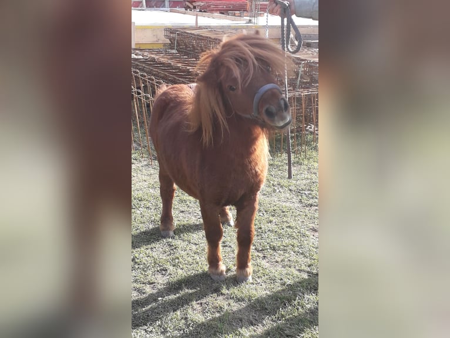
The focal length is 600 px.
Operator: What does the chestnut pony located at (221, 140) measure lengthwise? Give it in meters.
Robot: The longest visible dimension of the chestnut pony located at (221, 140) is 1.05 meters.
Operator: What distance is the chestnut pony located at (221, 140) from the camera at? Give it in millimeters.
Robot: The chestnut pony located at (221, 140) is at a depth of 2582 millimeters.
